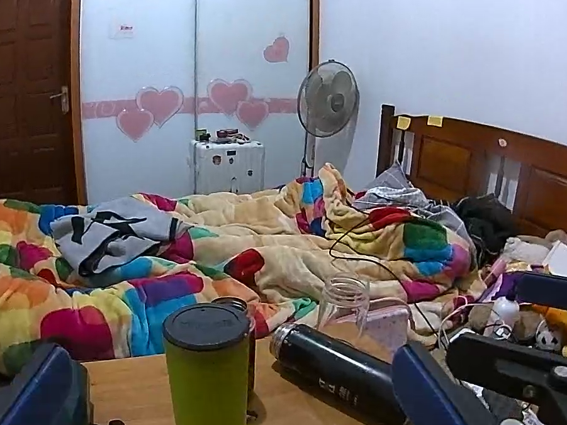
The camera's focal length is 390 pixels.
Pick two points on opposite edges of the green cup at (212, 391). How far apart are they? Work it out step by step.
Actual span ≈ 5.9 cm
Edge pixels: (170, 391), (247, 391)
Span in the image = 247 − 170 = 77 px
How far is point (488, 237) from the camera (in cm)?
101.0
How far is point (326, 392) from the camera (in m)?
0.450
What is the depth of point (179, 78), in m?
2.181
